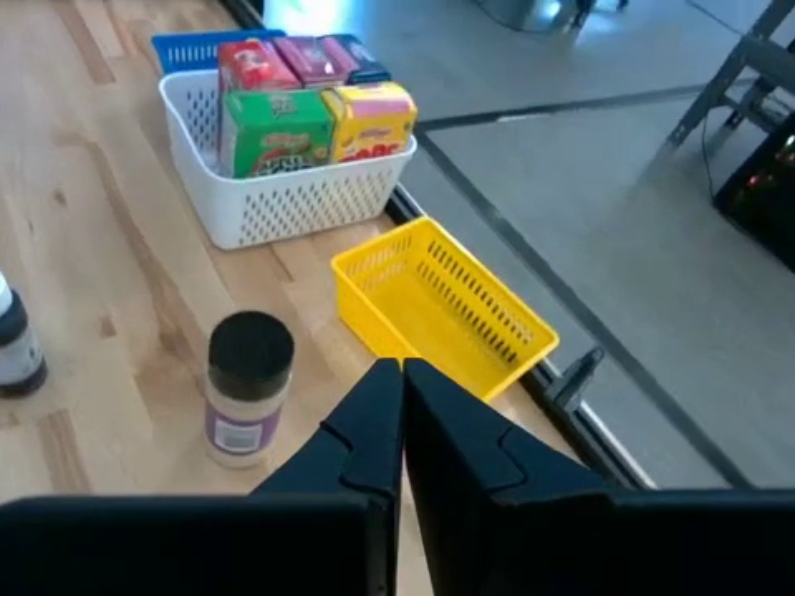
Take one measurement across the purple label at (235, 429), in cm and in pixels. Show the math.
True span ~ 4.0 cm
Endpoints: (206, 427), (274, 432)
Apparent span = sqrt((274 - 206)**2 + (432 - 427)**2) = 68 px
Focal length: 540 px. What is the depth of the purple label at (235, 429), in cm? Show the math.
Depth = focal length * true span / apparent span = 540 * 4.0 / 68 = 31.8 cm
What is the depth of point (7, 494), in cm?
30.8
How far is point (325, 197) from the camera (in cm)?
45.3
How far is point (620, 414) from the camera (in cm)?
151.7
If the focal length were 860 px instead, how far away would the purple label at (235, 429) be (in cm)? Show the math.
Depth = focal length * true span / apparent span = 860 * 4.0 / 68 = 50.6 cm
